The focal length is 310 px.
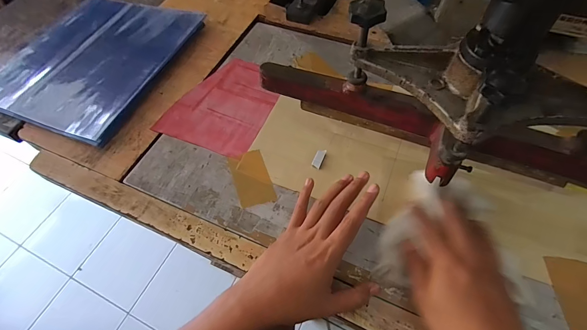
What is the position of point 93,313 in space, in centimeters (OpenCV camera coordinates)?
(-84.2, 62.6, 129.2)

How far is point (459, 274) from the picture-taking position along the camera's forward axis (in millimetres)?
283

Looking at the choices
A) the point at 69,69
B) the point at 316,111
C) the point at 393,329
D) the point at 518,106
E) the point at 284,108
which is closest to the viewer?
the point at 518,106

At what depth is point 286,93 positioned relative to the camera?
0.41 meters

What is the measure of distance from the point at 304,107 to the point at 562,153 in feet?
0.97

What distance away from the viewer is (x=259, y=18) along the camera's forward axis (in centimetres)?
62.5

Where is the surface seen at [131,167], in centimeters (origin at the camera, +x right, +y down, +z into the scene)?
(-23.2, 0.4, 43.9)

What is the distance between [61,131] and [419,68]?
1.645 feet

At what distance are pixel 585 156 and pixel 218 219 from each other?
409 mm

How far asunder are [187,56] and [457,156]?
0.47m

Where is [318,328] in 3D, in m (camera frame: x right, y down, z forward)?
(0.091, 0.594, 1.114)

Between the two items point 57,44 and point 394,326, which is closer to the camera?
point 394,326

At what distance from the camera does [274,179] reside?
41.8 cm

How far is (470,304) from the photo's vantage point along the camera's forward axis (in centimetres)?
26.6

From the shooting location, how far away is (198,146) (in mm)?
454

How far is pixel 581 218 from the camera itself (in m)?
0.37

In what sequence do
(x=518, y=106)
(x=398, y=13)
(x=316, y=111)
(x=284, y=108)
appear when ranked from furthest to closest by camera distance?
(x=284, y=108) > (x=316, y=111) > (x=398, y=13) > (x=518, y=106)

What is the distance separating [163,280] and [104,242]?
331 millimetres

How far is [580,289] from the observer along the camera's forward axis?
334mm

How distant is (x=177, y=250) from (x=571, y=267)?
125.9 centimetres

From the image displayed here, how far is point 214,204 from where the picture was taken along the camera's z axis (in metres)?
0.40

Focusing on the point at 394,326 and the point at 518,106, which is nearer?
the point at 518,106
